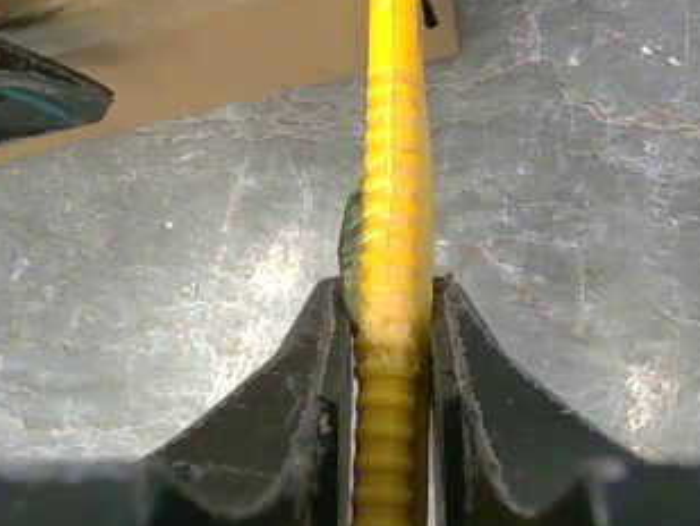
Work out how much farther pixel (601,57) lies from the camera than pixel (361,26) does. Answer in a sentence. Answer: Depth difference is 5.7 cm.
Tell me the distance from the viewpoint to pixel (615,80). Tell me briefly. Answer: Somewhere near 30.8 cm.
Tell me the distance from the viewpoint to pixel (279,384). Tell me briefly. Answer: Around 10.2 cm.
